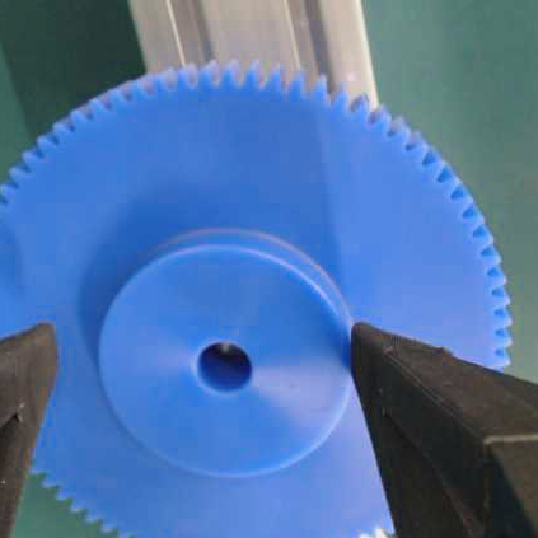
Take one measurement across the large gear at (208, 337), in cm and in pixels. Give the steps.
Actual span ≈ 11.5 cm
Endpoints: (85, 511), (369, 111)
Span in the image = √((369 - 85)² + (511 - 111)²) = 491 px
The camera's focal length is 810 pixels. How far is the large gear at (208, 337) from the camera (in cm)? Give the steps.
Distance from the camera = focal length × actual span / span in the image = 810 × 11.5 / 491 = 19.0 cm
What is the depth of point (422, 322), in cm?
17.9
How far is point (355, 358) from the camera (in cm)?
15.5
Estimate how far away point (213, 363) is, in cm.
17.8
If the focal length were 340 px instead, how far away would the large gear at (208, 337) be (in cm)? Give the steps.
Distance from the camera = focal length × actual span / span in the image = 340 × 11.5 / 491 = 8.0 cm
